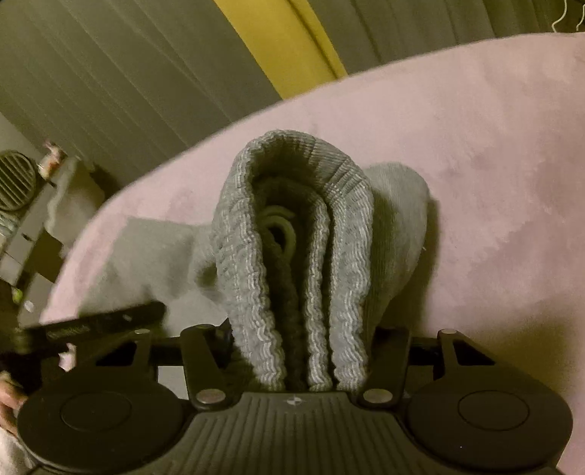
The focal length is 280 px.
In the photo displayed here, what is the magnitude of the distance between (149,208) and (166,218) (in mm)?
106

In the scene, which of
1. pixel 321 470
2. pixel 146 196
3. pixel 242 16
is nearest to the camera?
pixel 321 470

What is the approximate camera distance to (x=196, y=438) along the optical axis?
0.04m

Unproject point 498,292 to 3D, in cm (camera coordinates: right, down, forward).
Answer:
(13.1, 3.3, 14.3)

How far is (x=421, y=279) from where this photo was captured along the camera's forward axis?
0.584ft

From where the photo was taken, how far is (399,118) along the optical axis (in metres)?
0.29

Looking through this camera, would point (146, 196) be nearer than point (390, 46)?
Yes

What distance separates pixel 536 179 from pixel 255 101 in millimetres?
1074

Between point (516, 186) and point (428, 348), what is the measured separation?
0.18 m

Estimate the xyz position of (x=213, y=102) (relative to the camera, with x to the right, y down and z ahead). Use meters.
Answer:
(-0.328, -0.567, 1.059)

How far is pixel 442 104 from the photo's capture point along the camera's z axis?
272 millimetres

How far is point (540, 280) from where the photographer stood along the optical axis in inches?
5.07

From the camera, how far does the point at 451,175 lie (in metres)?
0.21

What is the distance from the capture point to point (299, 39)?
0.82m

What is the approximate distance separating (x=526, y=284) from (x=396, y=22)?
0.98 m

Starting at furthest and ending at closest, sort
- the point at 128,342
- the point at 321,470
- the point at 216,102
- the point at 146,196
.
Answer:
the point at 216,102, the point at 146,196, the point at 128,342, the point at 321,470

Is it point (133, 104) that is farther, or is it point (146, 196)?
point (133, 104)

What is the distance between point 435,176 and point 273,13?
2.967 feet

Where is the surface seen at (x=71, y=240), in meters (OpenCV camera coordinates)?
(-1.261, 0.002, 1.259)

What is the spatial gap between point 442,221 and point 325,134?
0.21 metres

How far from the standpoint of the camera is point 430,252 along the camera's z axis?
0.609ft

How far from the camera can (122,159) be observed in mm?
1338
